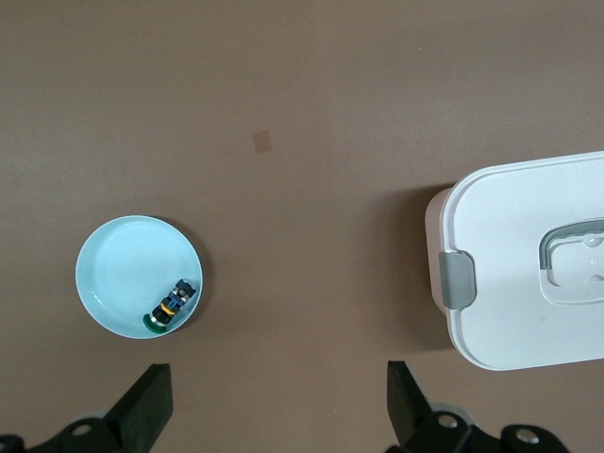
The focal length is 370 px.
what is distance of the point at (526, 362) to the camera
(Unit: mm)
417

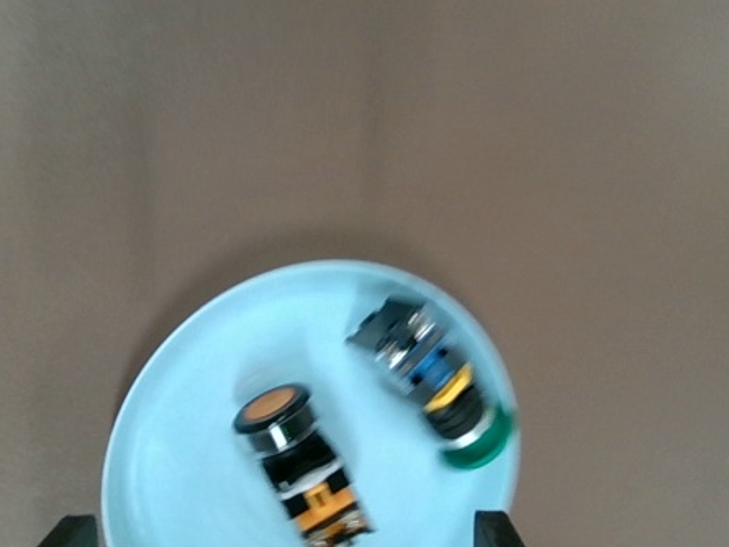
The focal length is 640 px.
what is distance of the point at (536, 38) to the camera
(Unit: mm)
308

